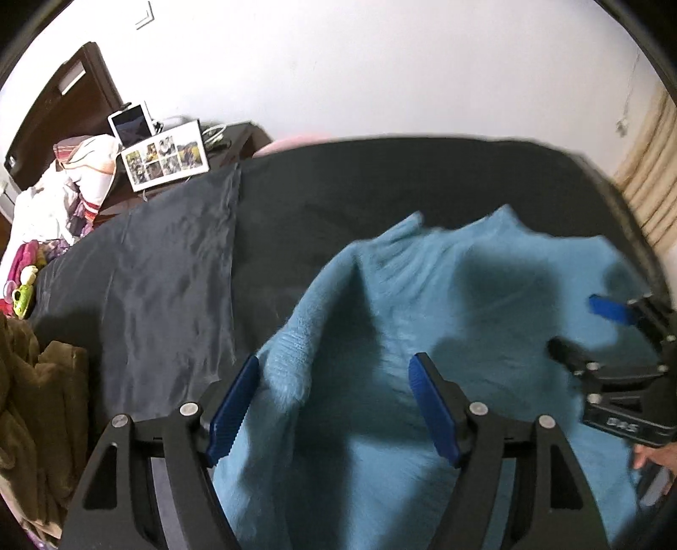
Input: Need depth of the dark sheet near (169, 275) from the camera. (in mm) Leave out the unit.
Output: 225
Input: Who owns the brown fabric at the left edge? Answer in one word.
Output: Unknown
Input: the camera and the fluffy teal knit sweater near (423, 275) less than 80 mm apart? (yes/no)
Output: no
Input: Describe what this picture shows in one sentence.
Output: A fuzzy blue knitted garment lies on a black-covered surface, with black gripper jaws with blue pads around it and brown fabric, a sheet of small pictures and other household items off to the left.
